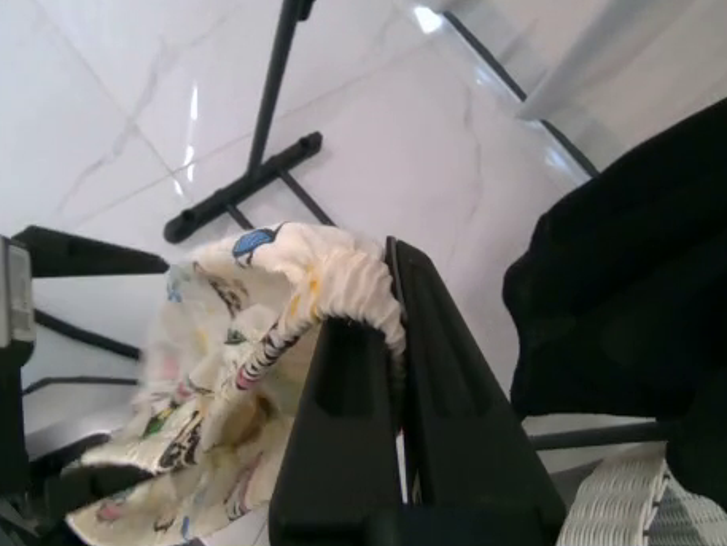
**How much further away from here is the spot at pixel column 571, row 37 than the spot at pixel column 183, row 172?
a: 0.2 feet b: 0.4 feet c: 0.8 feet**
c

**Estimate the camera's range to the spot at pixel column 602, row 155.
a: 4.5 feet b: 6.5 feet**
a

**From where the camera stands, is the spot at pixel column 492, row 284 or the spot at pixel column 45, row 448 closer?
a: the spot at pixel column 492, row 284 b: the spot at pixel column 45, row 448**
b

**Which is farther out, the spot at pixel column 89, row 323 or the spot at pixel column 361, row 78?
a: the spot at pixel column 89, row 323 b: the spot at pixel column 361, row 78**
b

